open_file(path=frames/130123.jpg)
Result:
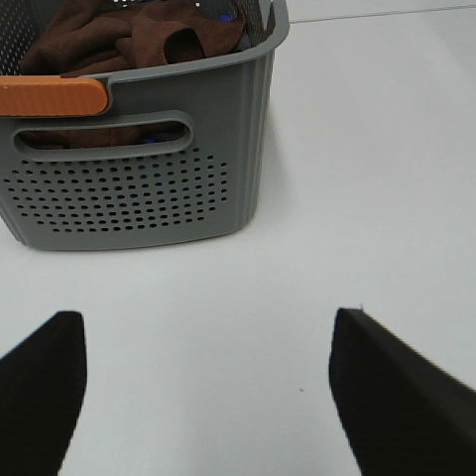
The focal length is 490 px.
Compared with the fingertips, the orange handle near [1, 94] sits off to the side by 12 centimetres to the left.
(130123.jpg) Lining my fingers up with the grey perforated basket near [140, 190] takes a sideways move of 5 centimetres to the left.
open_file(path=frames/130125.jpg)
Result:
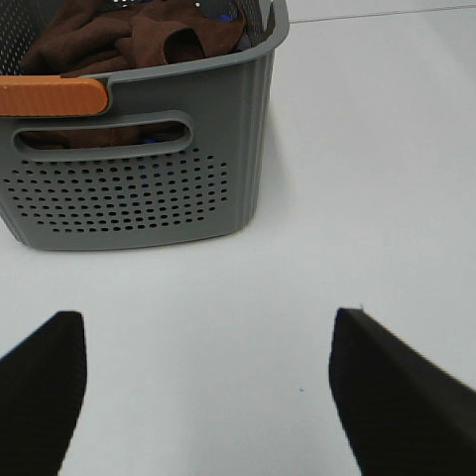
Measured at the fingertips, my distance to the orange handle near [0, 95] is 24 centimetres.
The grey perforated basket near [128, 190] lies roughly 27 centimetres from the fingertips.
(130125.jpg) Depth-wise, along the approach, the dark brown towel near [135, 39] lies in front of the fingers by 33 centimetres.
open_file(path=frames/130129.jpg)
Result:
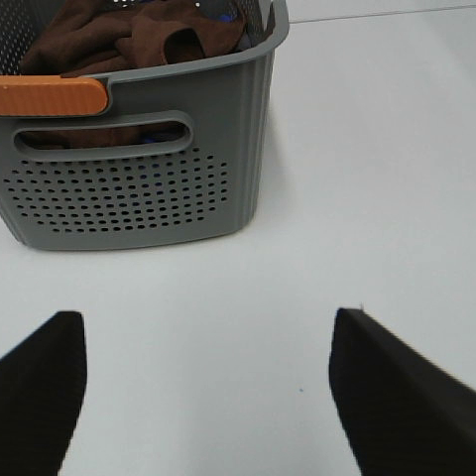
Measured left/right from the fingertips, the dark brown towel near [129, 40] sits 6 centimetres to the left.
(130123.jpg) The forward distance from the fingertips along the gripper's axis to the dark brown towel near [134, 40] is 33 centimetres.
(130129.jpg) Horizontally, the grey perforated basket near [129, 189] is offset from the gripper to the left.
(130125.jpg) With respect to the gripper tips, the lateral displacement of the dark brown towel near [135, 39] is 5 centimetres to the left.
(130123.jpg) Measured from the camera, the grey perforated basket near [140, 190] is 38 centimetres away.
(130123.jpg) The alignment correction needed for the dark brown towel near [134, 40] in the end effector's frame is 5 centimetres to the left and 6 centimetres up.
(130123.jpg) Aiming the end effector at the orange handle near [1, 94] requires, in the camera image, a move up.
